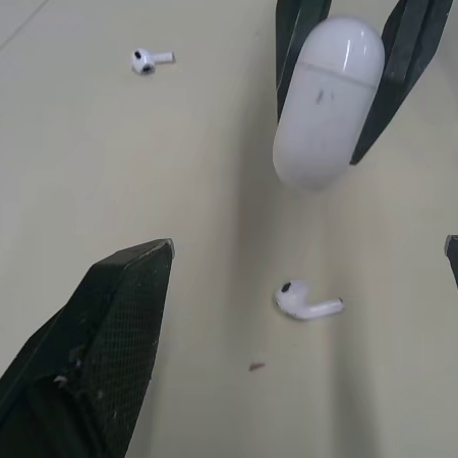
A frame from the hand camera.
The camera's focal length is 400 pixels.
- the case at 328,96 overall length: 0.04 m
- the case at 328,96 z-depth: 0.09 m
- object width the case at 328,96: 0.02 m
